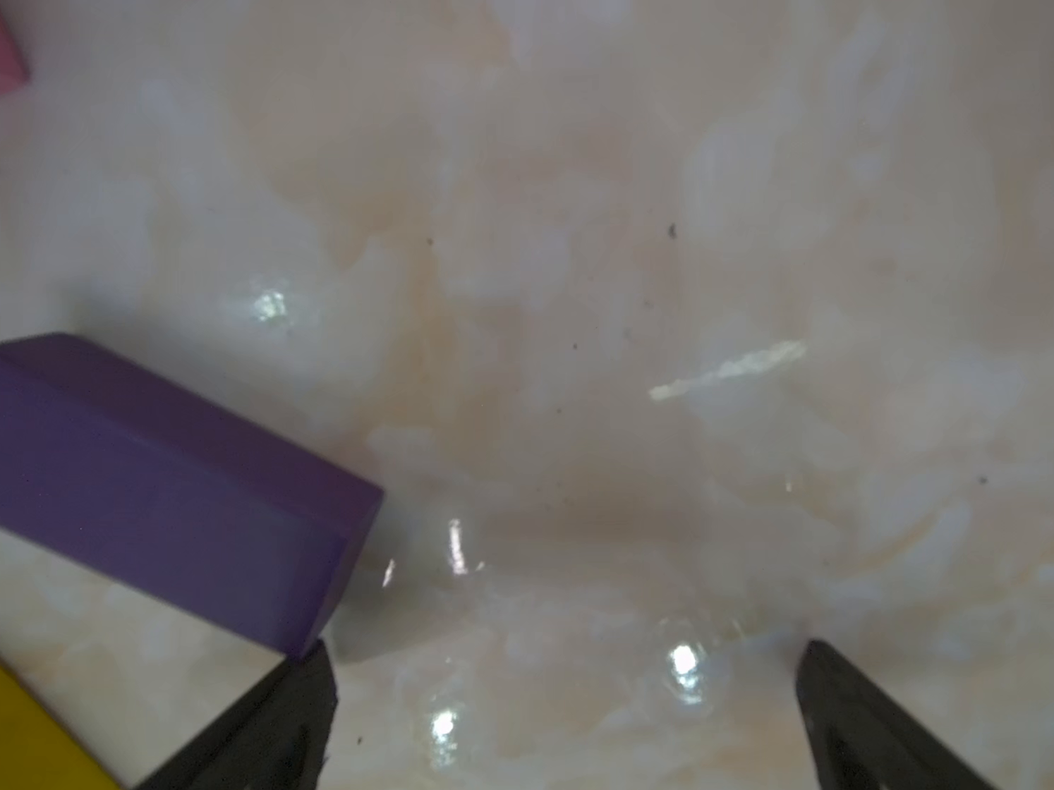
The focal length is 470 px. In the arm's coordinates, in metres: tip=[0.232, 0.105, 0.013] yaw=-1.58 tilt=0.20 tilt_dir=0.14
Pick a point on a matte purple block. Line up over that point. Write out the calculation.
Matte purple block: at (152, 476)
Spot straight below the gripper: (577, 662)
Offset right in the picture: about -0.063 m
Offset up in the picture: about 0.045 m
Picture right, in the arm's axes = (cos(yaw), sin(yaw)) = (cos(-1.58), sin(-1.58)) = (-0.009, -1.000)
Picture up, in the arm's axes = (-sin(yaw), cos(yaw)) = (1.000, -0.009)
Move = offset right * picture right + offset up * picture up = -0.063 * (-0.009, -1.000) + 0.045 * (1.000, -0.009) = (0.046, 0.063) m
Target = tip + move = (0.232, 0.105) + (0.046, 0.063) = (0.278, 0.168) m
Length of the move = sqrt(0.046^2 + 0.063^2) = 0.078 m
Lined up before moving (within 0.02 m)? 0.078 >= 0.02, so no
